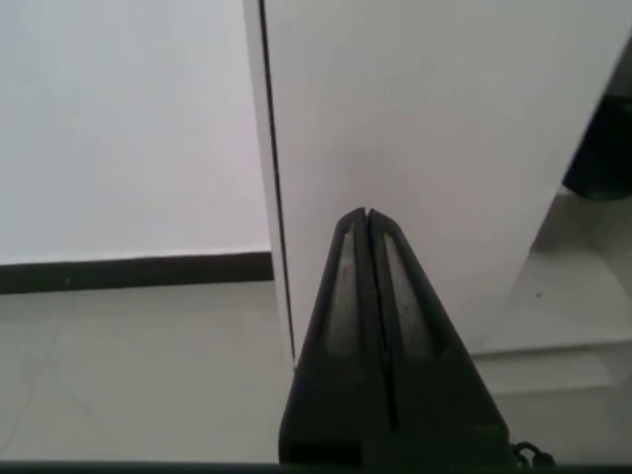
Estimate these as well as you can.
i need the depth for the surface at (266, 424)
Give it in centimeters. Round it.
Its depth is about 62 cm.
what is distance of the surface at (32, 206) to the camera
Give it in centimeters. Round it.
66 cm from the camera.
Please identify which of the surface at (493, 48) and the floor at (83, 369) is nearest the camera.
The nearer one is the surface at (493, 48).
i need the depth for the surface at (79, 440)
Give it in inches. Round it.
That's 24 in.
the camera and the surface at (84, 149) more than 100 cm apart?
Nope
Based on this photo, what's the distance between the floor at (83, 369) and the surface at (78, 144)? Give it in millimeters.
Estimated: 345 mm.
